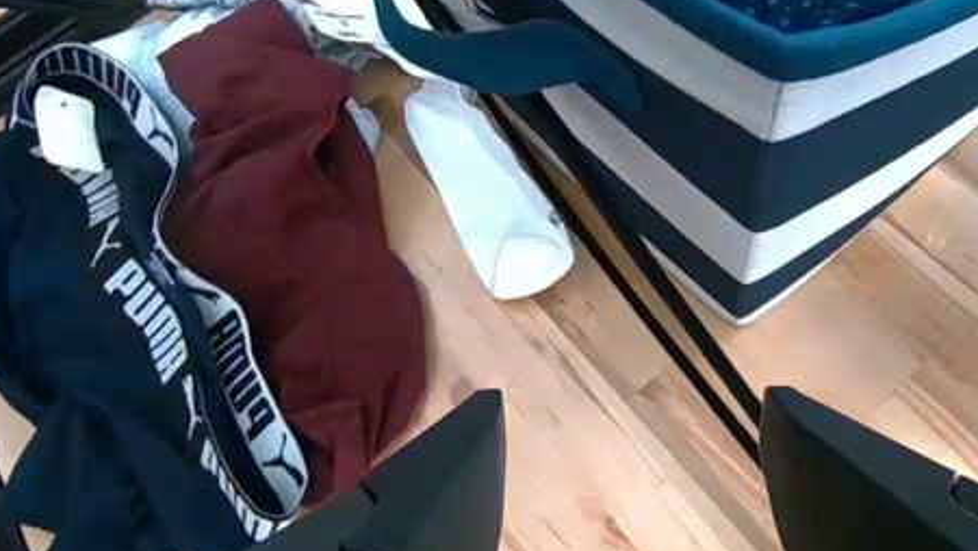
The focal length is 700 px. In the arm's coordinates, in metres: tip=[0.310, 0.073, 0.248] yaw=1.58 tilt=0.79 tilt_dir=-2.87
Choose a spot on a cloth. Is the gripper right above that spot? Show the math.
Cloth: at (272, 226)
Where the gripper would land: (731, 535)
Error right in the picture: about -0.254 m
Error up in the picture: about 0.174 m
Picture right, in the arm's axes = (cos(yaw), sin(yaw)) = (cos(1.58), sin(1.58)) = (-0.009, 1.000)
Picture up, in the arm's axes = (-sin(yaw), cos(yaw)) = (-1.000, -0.009)
Move = error right * picture right + error up * picture up = -0.254 * (-0.009, 1.000) + 0.174 * (-1.000, -0.009) = (-0.172, -0.256) m
Goal = tip + move = (0.310, 0.073) + (-0.172, -0.256) = (0.138, -0.183) m
Length of the move = sqrt((-0.172)^2 + (-0.256)^2) = 0.308 m
Lined up (within 0.02 m)? 0.308 >= 0.02, so no
